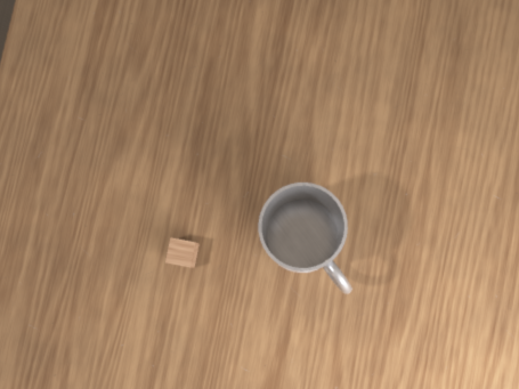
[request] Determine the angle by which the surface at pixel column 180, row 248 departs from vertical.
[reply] 90 deg
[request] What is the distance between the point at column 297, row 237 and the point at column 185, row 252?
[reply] 12.2cm
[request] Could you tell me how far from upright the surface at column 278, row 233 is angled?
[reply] 90 deg
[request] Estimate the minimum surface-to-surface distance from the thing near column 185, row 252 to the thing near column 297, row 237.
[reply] 7.2cm
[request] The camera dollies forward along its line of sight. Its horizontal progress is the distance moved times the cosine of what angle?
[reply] 81 deg
